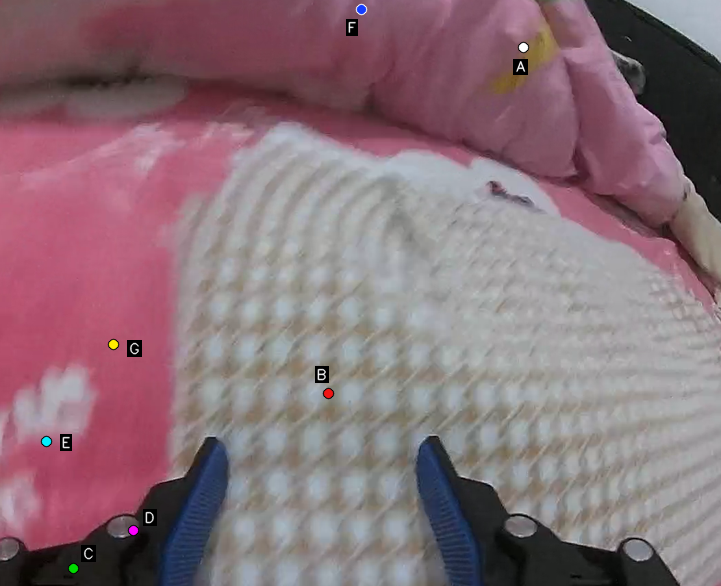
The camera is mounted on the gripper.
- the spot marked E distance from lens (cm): 11.2
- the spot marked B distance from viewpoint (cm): 13.3
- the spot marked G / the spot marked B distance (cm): 8.9
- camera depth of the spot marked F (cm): 26.4
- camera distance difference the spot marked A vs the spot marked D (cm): 26.5
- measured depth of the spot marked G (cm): 14.6
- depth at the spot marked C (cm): 5.4
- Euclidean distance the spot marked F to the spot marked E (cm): 32.7
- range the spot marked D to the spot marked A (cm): 43.6
